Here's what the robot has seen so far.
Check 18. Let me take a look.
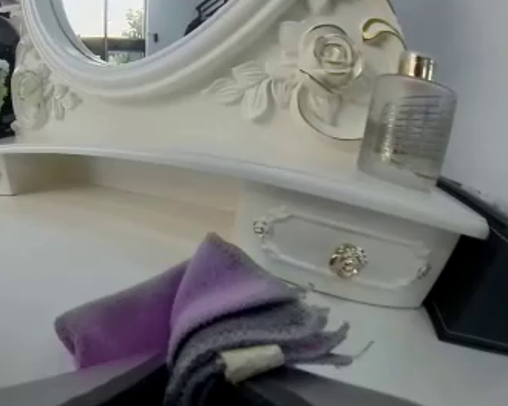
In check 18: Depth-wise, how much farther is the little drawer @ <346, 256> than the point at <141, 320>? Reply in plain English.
Depth difference is 70 millimeters.
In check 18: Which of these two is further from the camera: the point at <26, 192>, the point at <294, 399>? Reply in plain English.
the point at <26, 192>
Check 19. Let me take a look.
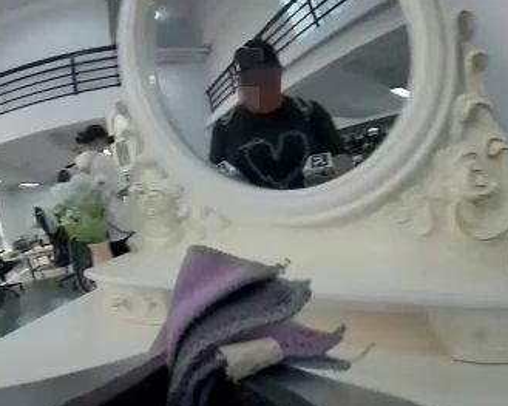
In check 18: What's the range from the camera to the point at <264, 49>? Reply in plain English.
Estimated at 240 millimeters.
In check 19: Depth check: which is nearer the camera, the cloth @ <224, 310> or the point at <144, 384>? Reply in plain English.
the point at <144, 384>
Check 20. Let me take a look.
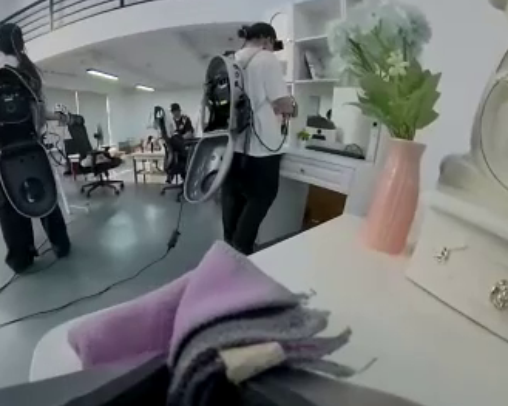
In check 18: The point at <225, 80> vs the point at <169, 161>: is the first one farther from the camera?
yes
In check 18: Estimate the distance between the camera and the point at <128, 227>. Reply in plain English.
About 232 millimeters.
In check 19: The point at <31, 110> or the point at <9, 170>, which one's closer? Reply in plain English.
The nearer one is the point at <31, 110>.
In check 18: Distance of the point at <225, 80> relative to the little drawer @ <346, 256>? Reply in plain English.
Just about 222 millimeters.
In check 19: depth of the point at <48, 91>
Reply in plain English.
Maybe 2731 millimeters.
